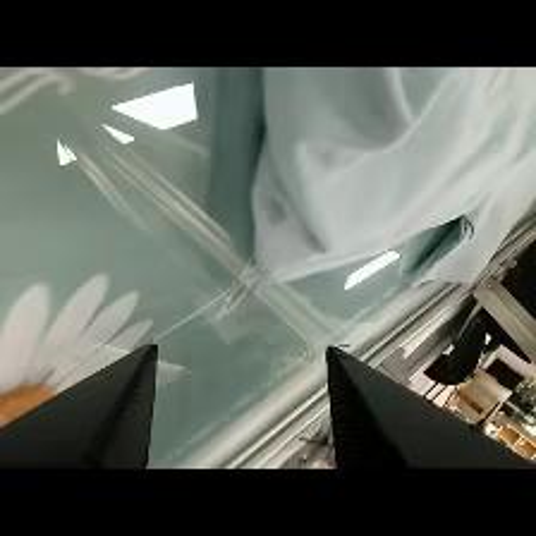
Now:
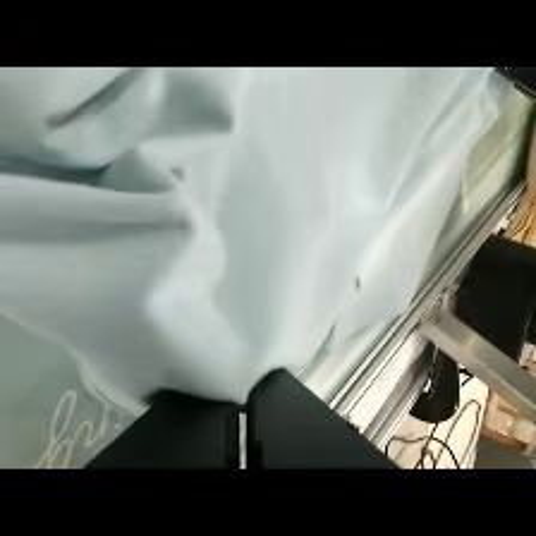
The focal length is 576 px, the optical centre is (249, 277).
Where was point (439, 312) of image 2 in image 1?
[494, 282]
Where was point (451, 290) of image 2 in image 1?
[507, 265]
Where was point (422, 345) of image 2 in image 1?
[462, 309]
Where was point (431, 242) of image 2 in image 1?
[517, 213]
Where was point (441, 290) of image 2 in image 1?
[502, 262]
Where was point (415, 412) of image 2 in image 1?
[428, 370]
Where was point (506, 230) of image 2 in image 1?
out of view
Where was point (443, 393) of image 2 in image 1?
[462, 359]
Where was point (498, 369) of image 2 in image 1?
[534, 348]
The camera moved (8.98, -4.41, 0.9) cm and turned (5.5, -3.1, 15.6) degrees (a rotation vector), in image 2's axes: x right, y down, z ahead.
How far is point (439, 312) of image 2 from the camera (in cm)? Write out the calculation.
Match in image 1: (494, 282)
Lens distortion: small
Without the rotation = (494, 282) rotated by (-5.5, 3.1, -15.6) degrees = (531, 265)
Disparity in x = 531 - 439 = 92 px
Pixels from centre = 531 - 249 = 282 px
Depth = (focal length · move right - pixels from centre · move ahead) / disparity = (576 · 8.98 - 282 · 0.9) / 92 = (5172.48 - 253.8) / 92 = 4918.68 / 92 = 53.5 cm
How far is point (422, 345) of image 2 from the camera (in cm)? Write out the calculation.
Match in image 1: (462, 309)
Lens distortion: small
Without the rotation = (462, 309) rotated by (-5.5, 3.1, -15.6) degrees = (507, 301)
Disparity in x = 507 - 422 = 85 px
Pixels from centre = 507 - 249 = 258 px
Depth = (focal length · move right - pixels from centre · move ahead) / disparity = (576 · 8.98 - 258 · 0.9) / 85 = (5172.48 - 232.2) / 85 = 4940.28 / 85 = 58.1 cm
